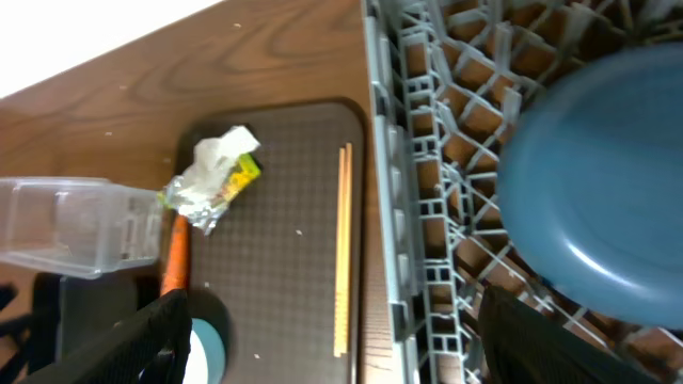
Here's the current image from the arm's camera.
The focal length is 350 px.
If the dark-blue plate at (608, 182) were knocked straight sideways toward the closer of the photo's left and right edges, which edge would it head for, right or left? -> right
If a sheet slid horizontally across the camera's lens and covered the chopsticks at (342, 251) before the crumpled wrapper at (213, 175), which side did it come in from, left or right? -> right
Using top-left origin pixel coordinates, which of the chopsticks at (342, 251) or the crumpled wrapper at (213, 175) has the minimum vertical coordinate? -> the crumpled wrapper
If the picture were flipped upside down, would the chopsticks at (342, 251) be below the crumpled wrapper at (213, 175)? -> no
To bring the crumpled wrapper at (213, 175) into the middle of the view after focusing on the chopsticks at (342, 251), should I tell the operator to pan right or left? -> left
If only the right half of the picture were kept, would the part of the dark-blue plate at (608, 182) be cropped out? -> no
